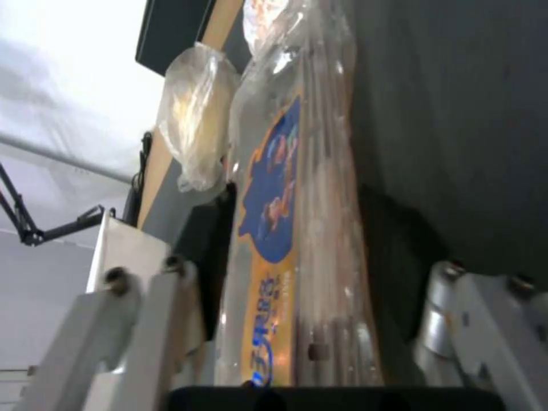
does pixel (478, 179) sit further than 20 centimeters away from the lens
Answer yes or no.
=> No.
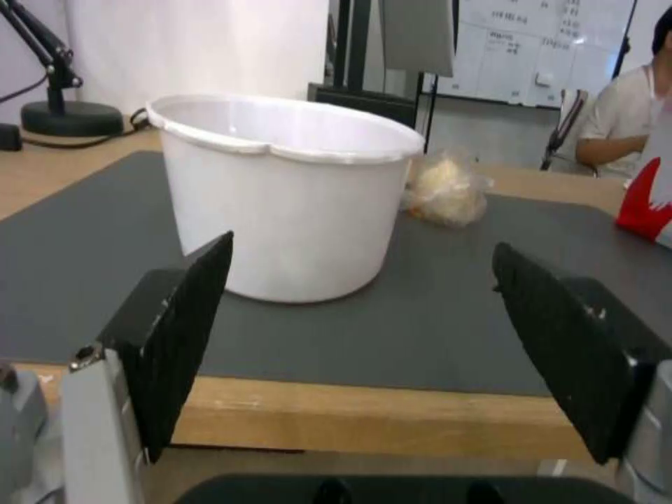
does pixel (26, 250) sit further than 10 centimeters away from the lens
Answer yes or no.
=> Yes.
